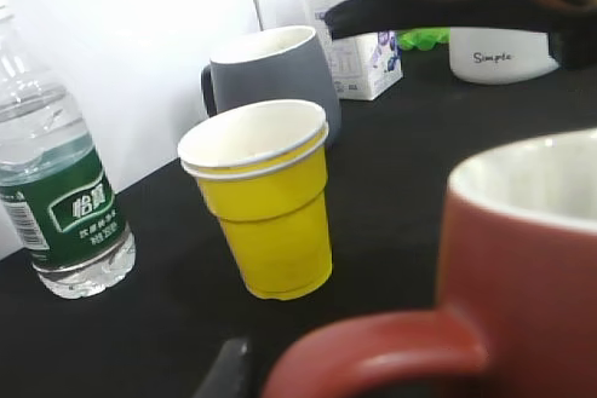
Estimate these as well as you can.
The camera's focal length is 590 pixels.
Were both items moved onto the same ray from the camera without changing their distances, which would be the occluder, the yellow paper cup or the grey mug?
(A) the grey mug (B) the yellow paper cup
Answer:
B
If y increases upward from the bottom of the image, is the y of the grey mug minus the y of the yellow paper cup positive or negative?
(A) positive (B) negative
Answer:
A
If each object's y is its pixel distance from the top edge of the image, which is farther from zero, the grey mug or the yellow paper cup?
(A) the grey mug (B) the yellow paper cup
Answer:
B
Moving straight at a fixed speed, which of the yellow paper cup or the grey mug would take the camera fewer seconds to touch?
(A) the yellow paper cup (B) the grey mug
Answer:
A
